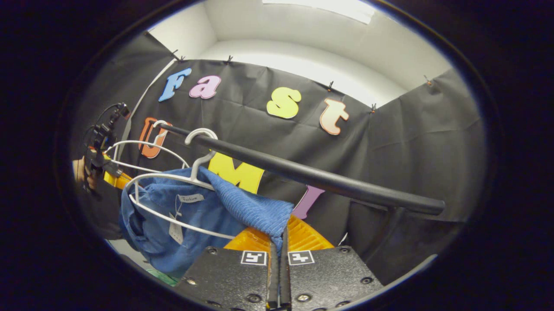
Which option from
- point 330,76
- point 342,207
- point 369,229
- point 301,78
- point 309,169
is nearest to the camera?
point 309,169

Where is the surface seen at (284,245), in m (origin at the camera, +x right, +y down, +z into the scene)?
(0.005, 0.069, 0.079)

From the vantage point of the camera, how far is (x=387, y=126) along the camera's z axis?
0.62 meters

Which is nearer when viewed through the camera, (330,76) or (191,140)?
(191,140)

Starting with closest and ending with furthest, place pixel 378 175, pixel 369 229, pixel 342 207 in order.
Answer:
pixel 369 229
pixel 378 175
pixel 342 207

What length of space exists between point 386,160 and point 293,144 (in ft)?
1.73

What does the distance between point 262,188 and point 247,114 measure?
1.566ft

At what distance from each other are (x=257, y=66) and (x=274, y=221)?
107.7 centimetres

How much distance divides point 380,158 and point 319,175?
74.5 cm

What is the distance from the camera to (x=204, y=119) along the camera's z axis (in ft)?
2.31

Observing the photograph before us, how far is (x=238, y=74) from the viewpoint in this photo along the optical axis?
76.0cm

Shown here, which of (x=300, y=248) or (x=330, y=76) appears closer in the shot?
(x=300, y=248)

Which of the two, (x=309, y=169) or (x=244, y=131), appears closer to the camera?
(x=309, y=169)

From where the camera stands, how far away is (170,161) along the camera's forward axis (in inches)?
24.78

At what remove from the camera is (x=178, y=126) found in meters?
0.68

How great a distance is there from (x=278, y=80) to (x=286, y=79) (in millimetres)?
63

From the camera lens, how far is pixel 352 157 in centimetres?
79.4

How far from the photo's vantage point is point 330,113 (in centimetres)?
79.4

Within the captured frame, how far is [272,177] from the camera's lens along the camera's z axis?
0.72 meters

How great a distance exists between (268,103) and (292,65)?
0.69 meters

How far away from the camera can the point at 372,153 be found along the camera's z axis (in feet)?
2.32

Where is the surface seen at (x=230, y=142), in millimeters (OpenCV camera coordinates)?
(-252, -100, 712)

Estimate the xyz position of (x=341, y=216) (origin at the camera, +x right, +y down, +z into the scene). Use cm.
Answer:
(39.2, 39.7, 70.9)
